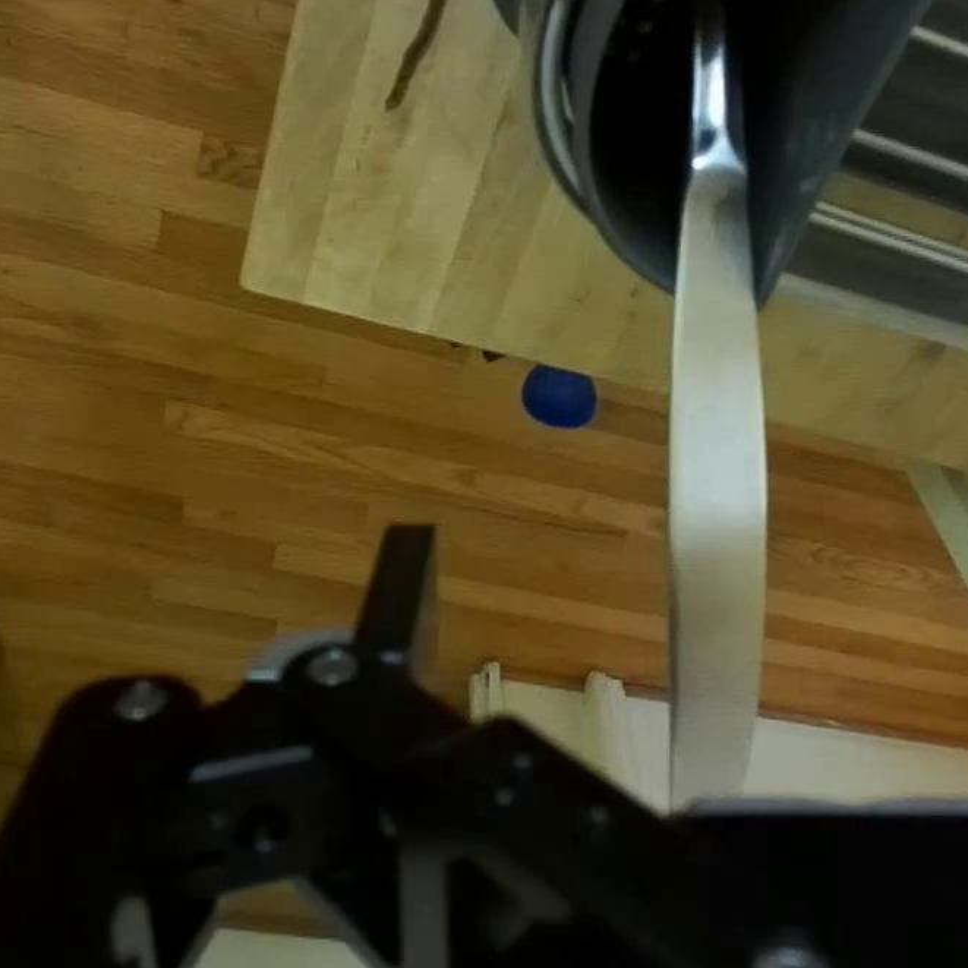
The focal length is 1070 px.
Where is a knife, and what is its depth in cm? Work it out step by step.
Position in the image: (719, 431)
Endpoints: (669, 427), (765, 427)
Apparent size = 765 - 669 = 96 px
Actual size: about 1.9 cm
Distance from the camera = focal length * actual size / apparent size = 1070 * 1.9 / 96 = 21.2 cm
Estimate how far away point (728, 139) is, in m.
0.214
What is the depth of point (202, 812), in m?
0.109
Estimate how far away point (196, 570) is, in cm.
172.5
